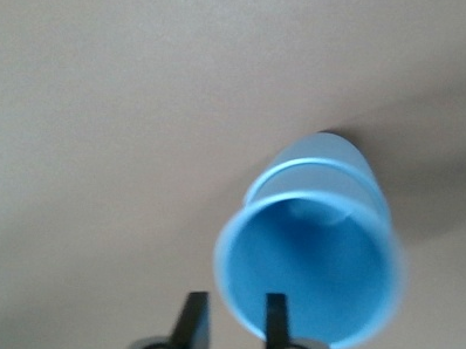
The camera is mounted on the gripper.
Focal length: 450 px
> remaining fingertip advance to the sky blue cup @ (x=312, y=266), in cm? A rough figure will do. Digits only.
10
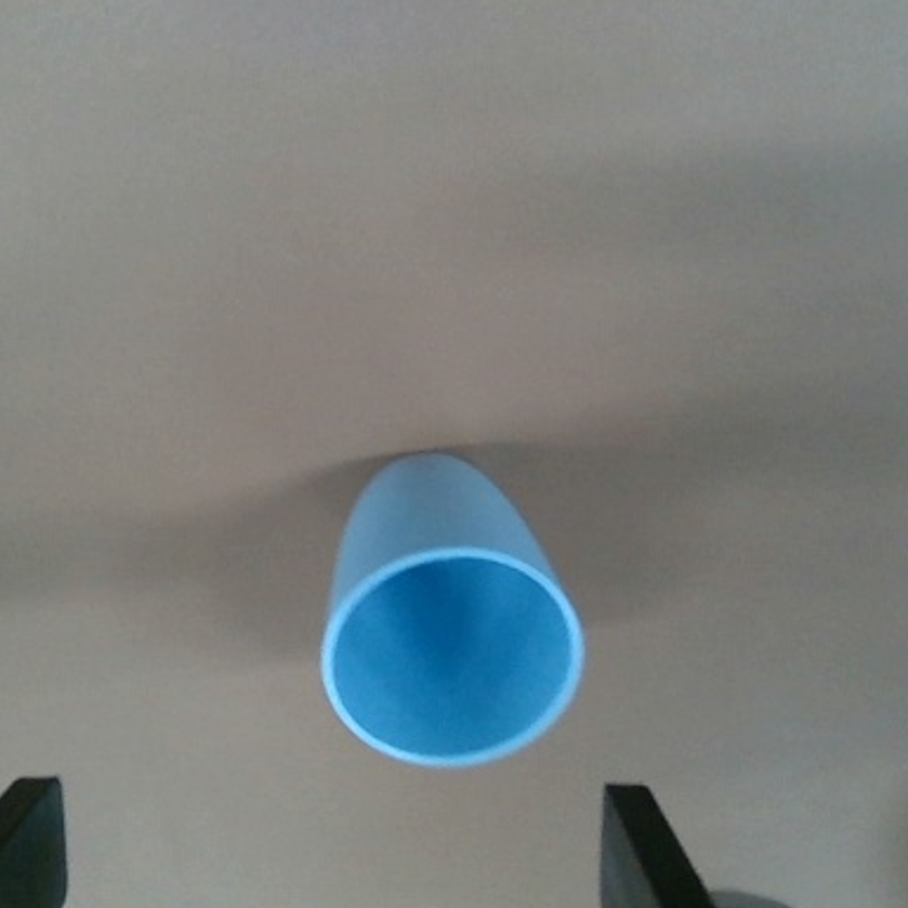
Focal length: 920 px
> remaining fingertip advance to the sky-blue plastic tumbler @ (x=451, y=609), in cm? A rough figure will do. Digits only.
20
